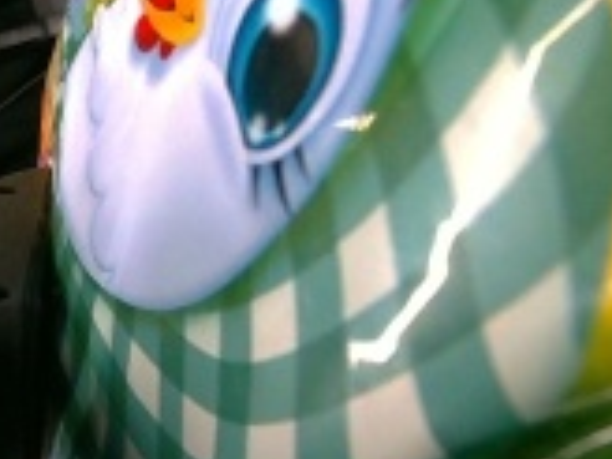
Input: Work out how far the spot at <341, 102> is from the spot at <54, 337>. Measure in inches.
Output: 2.1 inches
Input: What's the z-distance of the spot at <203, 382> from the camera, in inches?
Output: 2.9 inches
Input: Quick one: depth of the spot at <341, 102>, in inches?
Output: 2.5 inches
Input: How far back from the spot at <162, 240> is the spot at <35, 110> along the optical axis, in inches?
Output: 68.1 inches
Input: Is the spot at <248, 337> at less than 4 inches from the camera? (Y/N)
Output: Y
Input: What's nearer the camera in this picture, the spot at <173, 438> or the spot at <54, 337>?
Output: the spot at <173, 438>
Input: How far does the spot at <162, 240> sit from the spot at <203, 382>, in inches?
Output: 0.6 inches
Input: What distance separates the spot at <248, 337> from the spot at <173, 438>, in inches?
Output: 0.6 inches
